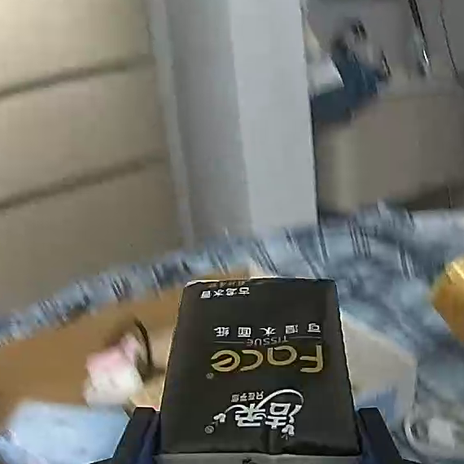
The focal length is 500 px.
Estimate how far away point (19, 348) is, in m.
0.324
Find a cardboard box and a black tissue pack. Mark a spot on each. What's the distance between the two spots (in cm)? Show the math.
Cardboard box: at (29, 369), depth ≈ 33.0 cm
Black tissue pack: at (257, 383), depth ≈ 11.9 cm
Difference across the image ≈ 16.6 cm
Depth difference = 33.0 − 11.9 = 21.1 cm
Total distance = √(difference across the image² + depth difference²) = √(16.6² + 21.1²) = 26.8 cm
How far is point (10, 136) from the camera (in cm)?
97.2
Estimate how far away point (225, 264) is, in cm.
47.2
